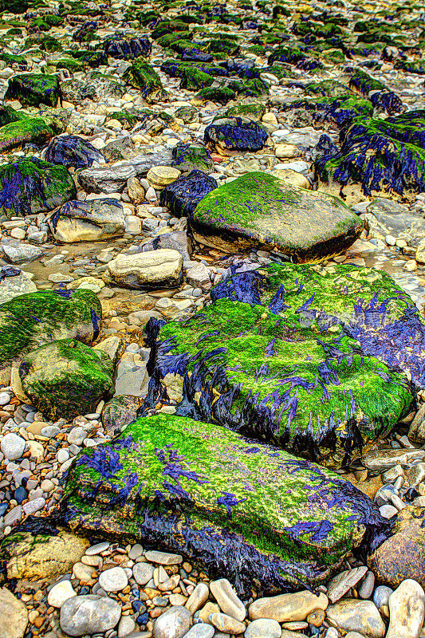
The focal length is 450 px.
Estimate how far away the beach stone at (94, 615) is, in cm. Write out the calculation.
Opposite edges: (59, 618), (121, 610)
Actual size ≈ 26.1 cm
Apparent size = √((121 − 59)² + (618 − 610)²) = 63 px
Distance = focal length × actual size ÷ apparent size = 450 × 26.1 ÷ 63 = 186.4 cm
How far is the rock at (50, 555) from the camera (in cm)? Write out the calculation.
Opposite edges: (1, 547), (89, 544)
Actual size ≈ 41.4 cm
Apparent size = √((89 − 1)² + (547 − 544)²) = 88 px
Distance = focal length × actual size ÷ apparent size = 450 × 41.4 ÷ 88 = 211.7 cm
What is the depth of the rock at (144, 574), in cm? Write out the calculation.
Opposite edges: (143, 562), (143, 584)
Actual size ≈ 10.3 cm
Apparent size = 584 − 562 = 22 px
Distance = focal length × actual size ÷ apparent size = 450 × 10.3 ÷ 22 = 210.7 cm
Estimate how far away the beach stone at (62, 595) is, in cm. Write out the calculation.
Opposite edges: (48, 603), (71, 584)
Actual size ≈ 13.1 cm
Apparent size = √((71 − 48)² + (603 − 584)²) = 30 px
Distance = focal length × actual size ÷ apparent size = 450 × 13.1 ÷ 30 = 196.5 cm
